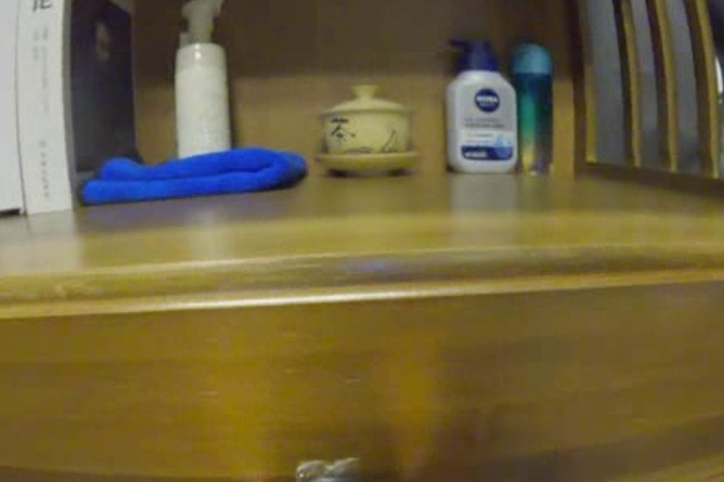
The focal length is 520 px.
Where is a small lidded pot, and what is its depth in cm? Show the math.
Position in the image: (367, 128)
Edges: (322, 130), (411, 130)
Span in the image = 411 - 322 = 89 px
Physical span ≈ 6.8 cm
Depth = focal length * physical span / span in the image = 520 * 6.8 / 89 = 39.7 cm
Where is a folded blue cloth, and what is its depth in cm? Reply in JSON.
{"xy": [196, 177], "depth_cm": 31.2}
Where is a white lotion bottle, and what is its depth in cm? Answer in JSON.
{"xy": [482, 112], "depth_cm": 39.8}
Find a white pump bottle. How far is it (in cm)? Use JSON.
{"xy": [202, 80], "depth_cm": 37.5}
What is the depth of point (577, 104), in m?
0.429
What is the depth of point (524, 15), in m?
0.402
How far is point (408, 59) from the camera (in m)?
0.418
